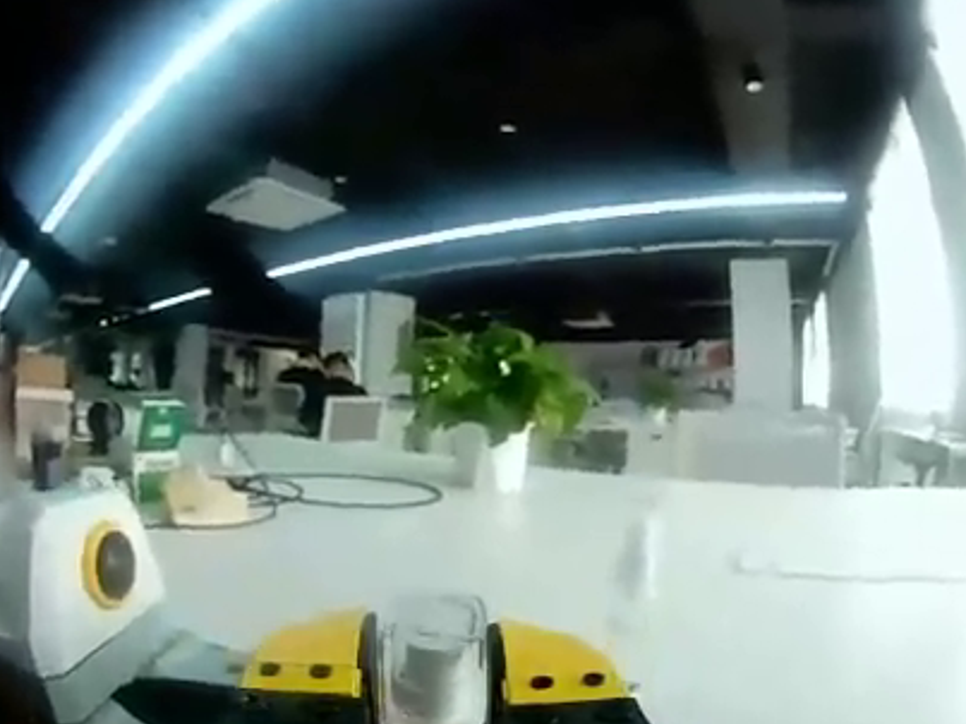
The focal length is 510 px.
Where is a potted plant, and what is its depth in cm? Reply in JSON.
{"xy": [490, 387], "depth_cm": 87.0}
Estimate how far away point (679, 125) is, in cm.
266.0
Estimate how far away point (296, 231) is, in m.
4.248
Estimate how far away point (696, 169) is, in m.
3.083
